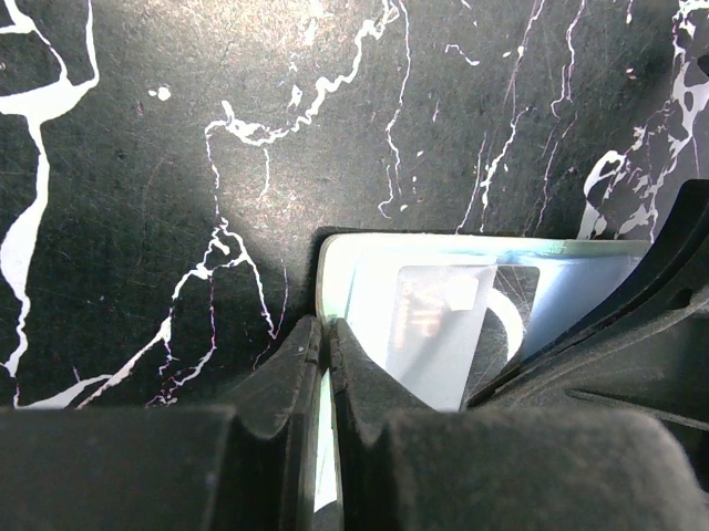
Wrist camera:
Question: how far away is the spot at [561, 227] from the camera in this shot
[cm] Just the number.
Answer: 19.0

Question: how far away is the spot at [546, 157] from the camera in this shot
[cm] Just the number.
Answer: 17.1

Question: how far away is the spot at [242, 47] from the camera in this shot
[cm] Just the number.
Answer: 10.9

